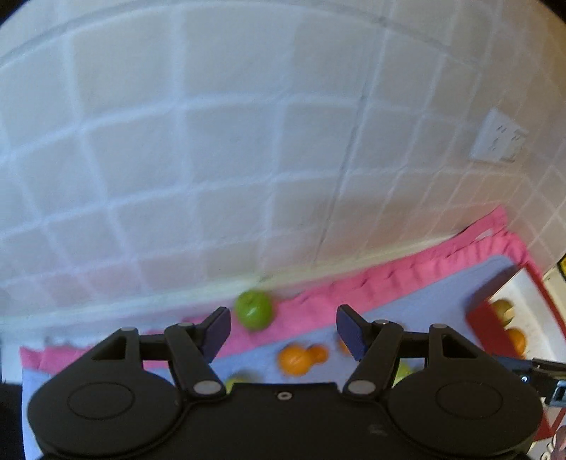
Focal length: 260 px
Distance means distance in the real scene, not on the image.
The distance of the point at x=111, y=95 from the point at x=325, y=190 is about 8.2 in.
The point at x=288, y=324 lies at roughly 12.9 in from the camera.
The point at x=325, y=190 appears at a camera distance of 10.2 in.
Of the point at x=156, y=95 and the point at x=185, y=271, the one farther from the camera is the point at x=185, y=271.
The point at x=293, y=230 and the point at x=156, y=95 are 7.8 in apart.
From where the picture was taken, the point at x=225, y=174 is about 8.2 in away.
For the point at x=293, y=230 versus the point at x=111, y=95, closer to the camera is the point at x=111, y=95.
